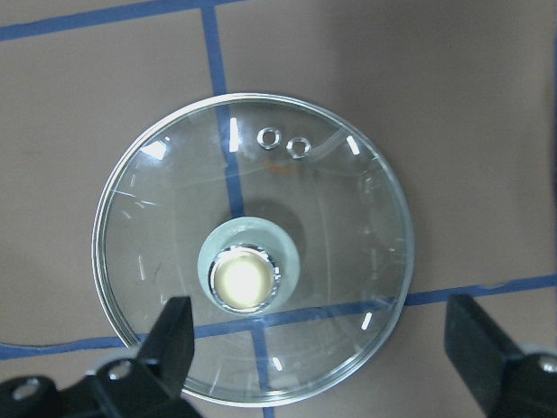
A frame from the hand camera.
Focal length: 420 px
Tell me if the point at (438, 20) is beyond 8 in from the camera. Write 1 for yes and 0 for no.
1
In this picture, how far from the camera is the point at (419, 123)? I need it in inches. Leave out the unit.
11.9
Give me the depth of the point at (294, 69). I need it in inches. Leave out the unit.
11.7
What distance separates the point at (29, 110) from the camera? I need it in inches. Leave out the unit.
12.0
